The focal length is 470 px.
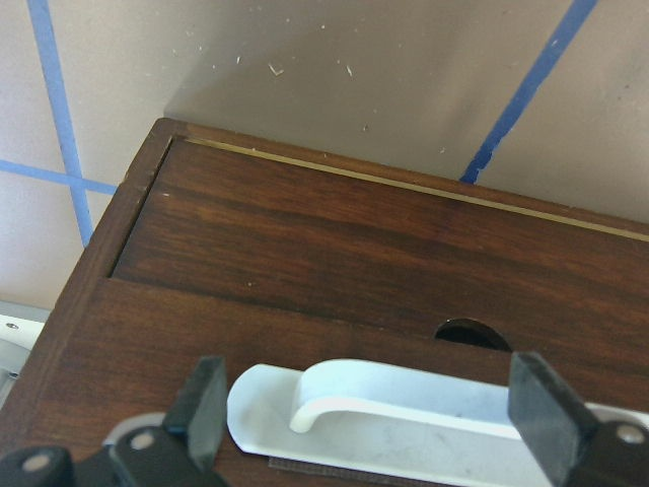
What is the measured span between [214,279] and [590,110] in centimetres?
20.4

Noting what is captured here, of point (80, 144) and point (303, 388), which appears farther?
point (80, 144)

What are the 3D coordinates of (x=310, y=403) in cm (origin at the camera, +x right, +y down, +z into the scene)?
(-0.7, 5.1, 14.9)

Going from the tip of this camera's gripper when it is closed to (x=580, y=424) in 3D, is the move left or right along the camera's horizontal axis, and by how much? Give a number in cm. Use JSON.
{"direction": "right", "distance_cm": 4.4}

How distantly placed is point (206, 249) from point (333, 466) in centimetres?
10.7

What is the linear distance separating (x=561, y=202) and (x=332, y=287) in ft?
0.547

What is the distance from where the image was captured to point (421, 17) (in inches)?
8.39

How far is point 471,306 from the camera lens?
0.224 metres

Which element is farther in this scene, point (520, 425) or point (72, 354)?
point (72, 354)

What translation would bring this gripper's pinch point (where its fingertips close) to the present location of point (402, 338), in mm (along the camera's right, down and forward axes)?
(17, 0, 34)

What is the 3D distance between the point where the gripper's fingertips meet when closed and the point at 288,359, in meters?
0.036

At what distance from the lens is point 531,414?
125 millimetres

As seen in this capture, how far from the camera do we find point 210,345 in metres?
0.178

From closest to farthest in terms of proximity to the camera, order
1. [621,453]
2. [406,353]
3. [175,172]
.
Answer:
[621,453], [406,353], [175,172]

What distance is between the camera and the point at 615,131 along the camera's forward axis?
0.818 ft

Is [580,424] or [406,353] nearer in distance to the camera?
[580,424]

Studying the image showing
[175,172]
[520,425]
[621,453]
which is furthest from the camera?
[175,172]

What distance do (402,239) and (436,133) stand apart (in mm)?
64

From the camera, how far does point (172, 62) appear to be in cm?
23.9

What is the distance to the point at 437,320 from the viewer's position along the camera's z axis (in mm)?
216

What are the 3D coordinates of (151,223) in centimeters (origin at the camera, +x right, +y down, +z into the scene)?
(-8.2, -0.8, 21.6)

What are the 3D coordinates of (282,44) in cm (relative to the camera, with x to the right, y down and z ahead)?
(-2.4, -9.5, 22.8)

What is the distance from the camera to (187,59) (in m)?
0.238

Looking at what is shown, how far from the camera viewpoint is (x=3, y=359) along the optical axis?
18.55 inches

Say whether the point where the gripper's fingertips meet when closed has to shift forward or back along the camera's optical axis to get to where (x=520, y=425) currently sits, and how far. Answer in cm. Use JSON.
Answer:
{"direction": "back", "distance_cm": 2.6}

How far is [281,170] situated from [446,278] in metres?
0.103
